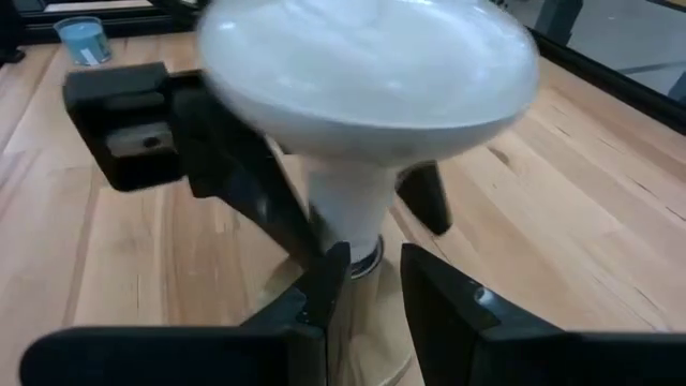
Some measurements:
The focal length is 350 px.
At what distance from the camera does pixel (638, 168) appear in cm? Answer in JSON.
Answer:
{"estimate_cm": 33.4}
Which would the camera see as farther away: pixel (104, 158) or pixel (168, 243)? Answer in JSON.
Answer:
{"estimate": "pixel (168, 243)"}
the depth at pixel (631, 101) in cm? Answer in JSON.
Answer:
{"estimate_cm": 41.9}
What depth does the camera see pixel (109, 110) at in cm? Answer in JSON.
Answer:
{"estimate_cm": 12.2}
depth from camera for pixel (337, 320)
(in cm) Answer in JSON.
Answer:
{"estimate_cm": 6.9}
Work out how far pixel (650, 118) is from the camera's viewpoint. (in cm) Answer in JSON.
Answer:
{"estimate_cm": 40.2}
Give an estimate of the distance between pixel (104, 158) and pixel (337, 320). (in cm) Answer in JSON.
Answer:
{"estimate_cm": 12.7}
